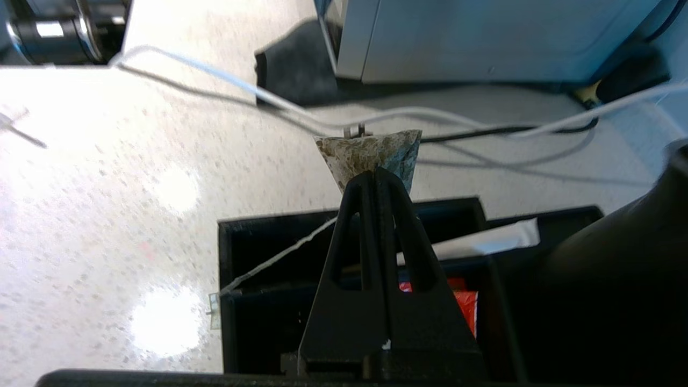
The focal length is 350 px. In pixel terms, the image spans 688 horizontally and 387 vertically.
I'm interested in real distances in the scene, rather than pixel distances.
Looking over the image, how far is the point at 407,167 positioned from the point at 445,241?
0.402 feet

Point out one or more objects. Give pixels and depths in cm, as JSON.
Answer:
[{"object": "tea bag", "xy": [371, 153], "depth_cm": 13.1}]

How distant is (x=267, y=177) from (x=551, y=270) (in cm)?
23.7

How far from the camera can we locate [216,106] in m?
0.358

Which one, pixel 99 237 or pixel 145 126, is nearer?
pixel 99 237

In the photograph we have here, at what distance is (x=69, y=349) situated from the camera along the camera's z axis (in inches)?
9.04

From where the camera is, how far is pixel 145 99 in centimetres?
35.1

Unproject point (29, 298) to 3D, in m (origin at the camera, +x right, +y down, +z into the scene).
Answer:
(-0.217, 0.072, 0.242)

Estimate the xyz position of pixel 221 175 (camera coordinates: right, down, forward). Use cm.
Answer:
(-11.0, -1.7, 31.5)

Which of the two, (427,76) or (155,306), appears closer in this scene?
(155,306)

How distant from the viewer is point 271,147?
34.0 centimetres

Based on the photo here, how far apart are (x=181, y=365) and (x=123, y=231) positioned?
0.379 ft

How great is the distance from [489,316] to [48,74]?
0.451 m

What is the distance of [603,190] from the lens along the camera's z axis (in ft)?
1.226

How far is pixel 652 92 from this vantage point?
36.4 cm

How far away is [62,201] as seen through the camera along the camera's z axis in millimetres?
282

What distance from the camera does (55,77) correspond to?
0.348m

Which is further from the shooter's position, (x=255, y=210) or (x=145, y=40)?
(x=145, y=40)
